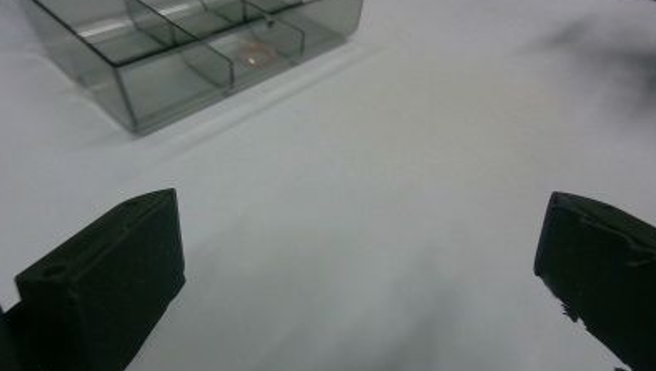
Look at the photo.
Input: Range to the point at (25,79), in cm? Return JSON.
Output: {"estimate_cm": 21.3}
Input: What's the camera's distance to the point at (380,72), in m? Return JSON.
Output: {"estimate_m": 0.266}
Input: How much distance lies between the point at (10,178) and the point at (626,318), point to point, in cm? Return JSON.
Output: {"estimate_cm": 22.8}
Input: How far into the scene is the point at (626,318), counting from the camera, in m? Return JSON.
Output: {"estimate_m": 0.064}
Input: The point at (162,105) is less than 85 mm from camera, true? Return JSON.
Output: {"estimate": false}
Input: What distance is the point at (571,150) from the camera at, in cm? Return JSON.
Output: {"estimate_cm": 23.2}
